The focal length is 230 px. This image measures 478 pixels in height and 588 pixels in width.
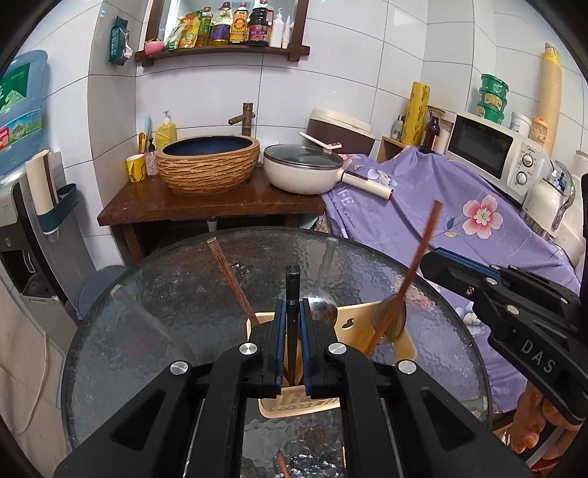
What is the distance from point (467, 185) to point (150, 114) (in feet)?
4.506

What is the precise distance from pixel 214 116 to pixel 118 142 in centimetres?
45.1

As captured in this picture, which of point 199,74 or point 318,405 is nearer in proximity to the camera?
point 318,405

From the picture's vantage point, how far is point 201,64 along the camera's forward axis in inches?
26.90

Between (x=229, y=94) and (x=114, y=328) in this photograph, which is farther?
(x=229, y=94)

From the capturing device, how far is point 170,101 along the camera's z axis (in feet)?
2.453

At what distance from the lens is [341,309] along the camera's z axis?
207mm

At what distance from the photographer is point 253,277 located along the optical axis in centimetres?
43.8

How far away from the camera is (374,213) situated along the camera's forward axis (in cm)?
73.1

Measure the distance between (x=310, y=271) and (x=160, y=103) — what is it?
3.238 ft

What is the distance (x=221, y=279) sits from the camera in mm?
421

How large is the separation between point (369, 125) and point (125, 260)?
47.64 inches

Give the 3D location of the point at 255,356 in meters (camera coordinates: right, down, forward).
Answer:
(-0.014, 0.040, 0.075)

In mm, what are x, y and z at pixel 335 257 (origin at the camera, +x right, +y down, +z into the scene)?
(95, 25, 514)

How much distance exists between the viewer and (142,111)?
2.386 feet

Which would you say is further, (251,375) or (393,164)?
(393,164)

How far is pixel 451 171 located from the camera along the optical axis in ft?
2.332
